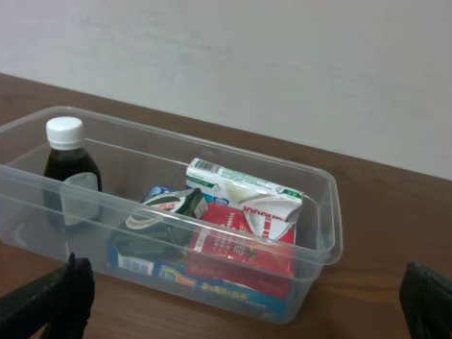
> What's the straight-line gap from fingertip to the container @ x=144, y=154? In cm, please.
28.6
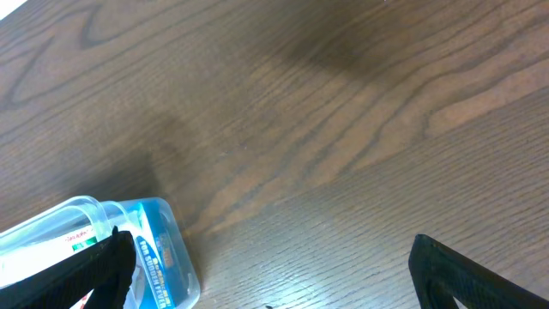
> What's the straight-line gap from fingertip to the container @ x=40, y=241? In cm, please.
22.4
